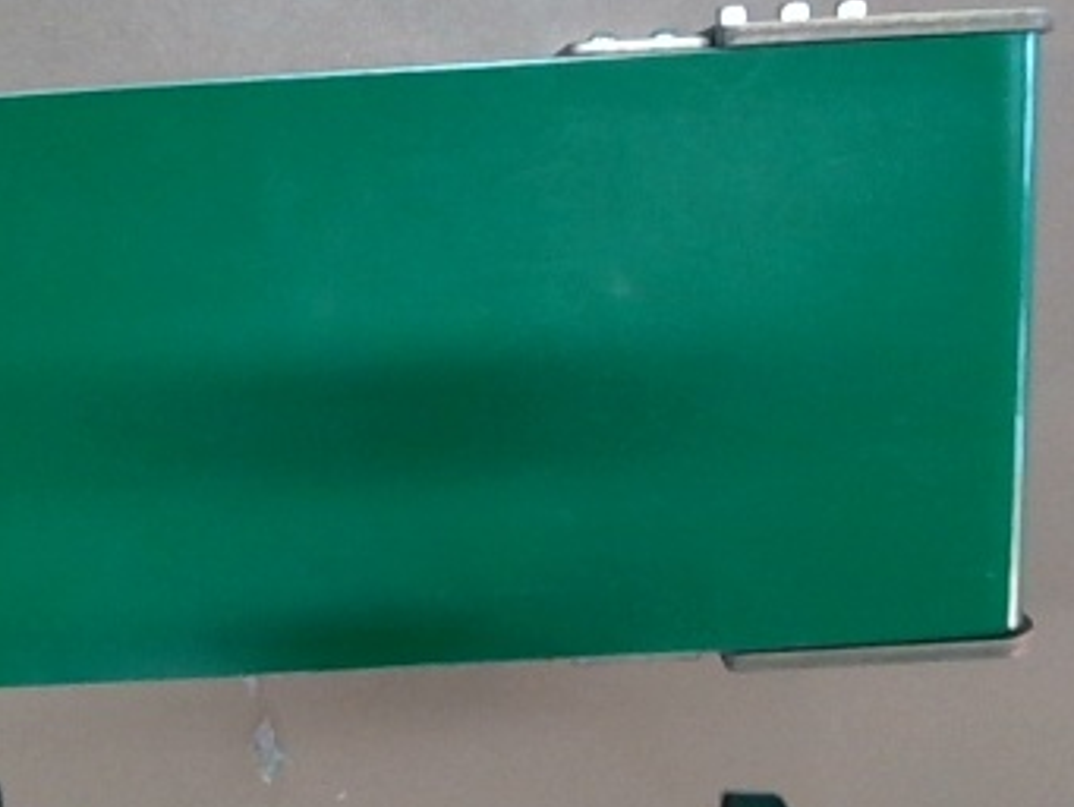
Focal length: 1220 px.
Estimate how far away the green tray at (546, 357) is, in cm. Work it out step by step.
Actual size ≈ 14.4 cm
Opposite edges: (223, 84), (249, 670)
Size in the image = √((249 - 223)² + (670 - 84)²) = 587 px
Depth = focal length × actual size / size in the image = 1220 × 14.4 / 587 = 29.9 cm
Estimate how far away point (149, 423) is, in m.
0.298
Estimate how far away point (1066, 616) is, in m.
0.379
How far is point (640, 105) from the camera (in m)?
0.283
